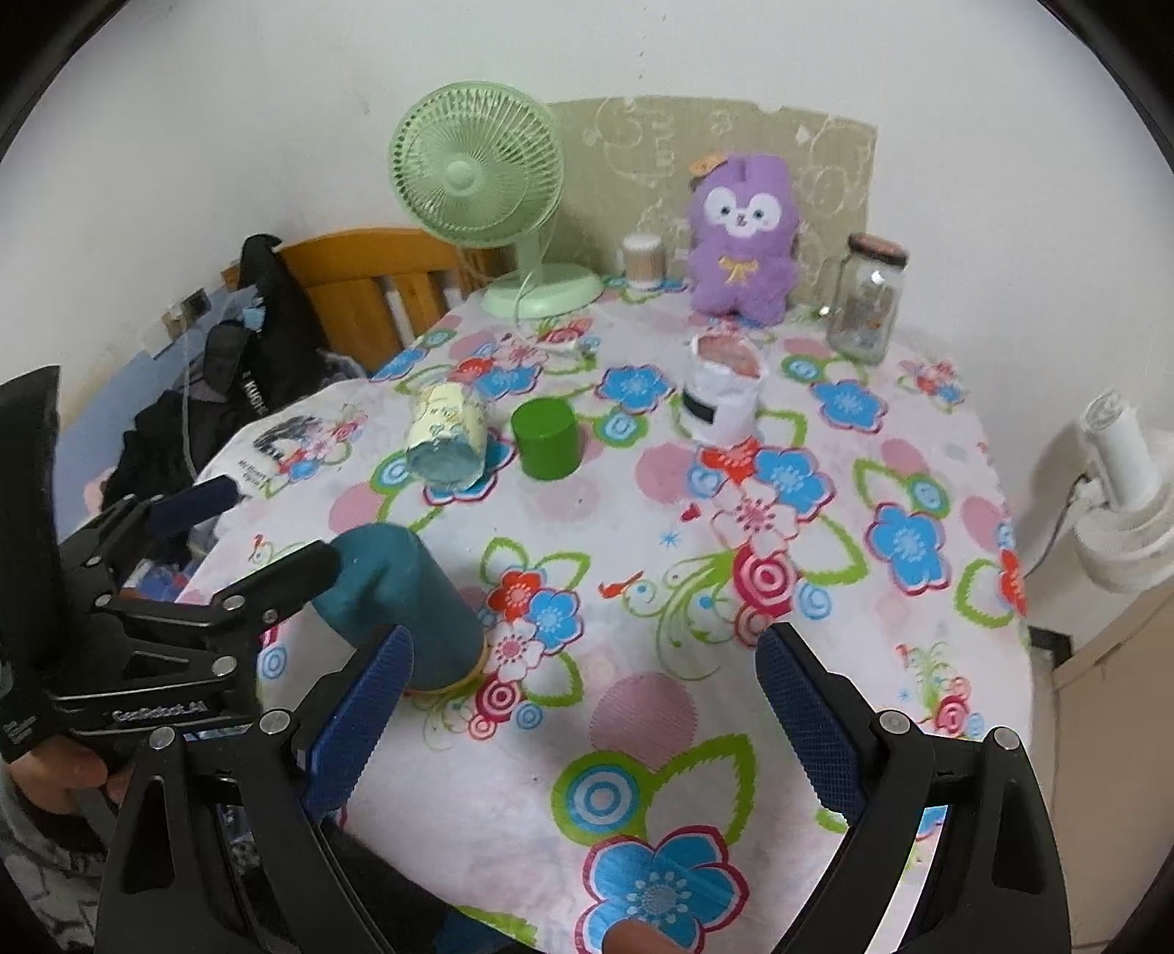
Pick the item nearer the photo's left edge: the purple plush or the green fan?
the green fan
Sweeping your gaze from the left side of the picture, which of the purple plush or the green fan would you notice earlier?
the green fan
